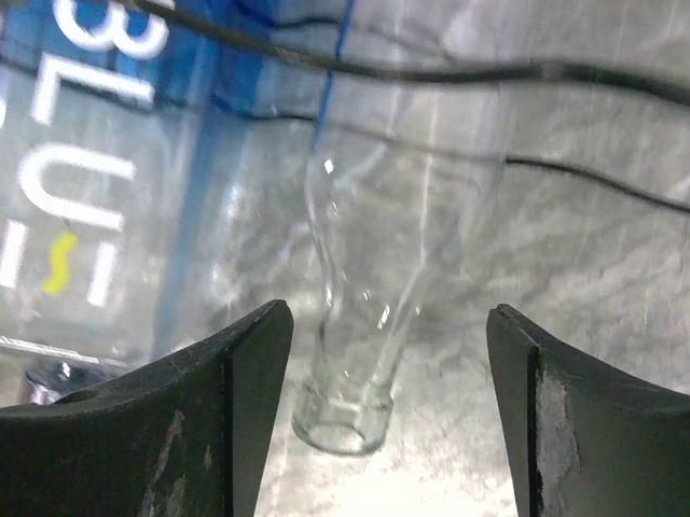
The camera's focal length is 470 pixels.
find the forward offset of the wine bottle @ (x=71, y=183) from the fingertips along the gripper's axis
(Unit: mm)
about 19 mm
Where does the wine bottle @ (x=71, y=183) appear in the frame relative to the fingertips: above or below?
above
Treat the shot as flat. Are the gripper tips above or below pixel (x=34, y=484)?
above
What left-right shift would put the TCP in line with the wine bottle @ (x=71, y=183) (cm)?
9.0 cm left
